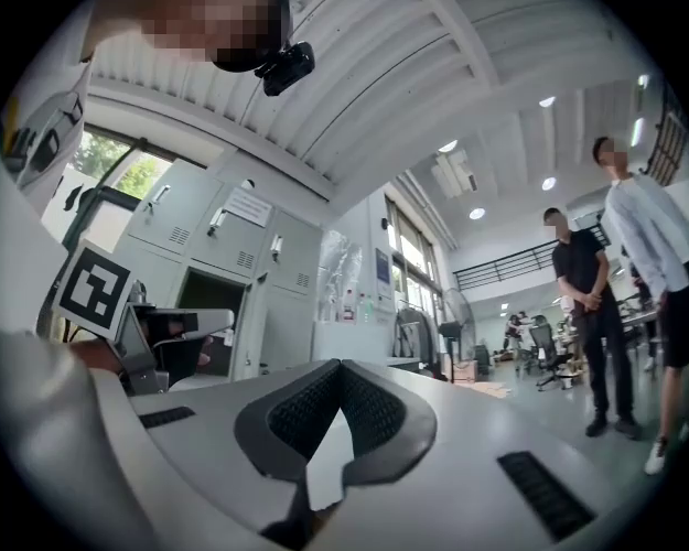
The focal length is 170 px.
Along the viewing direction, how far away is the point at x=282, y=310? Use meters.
0.707
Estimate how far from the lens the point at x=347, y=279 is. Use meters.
1.127
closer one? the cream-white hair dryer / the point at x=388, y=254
Not in view.
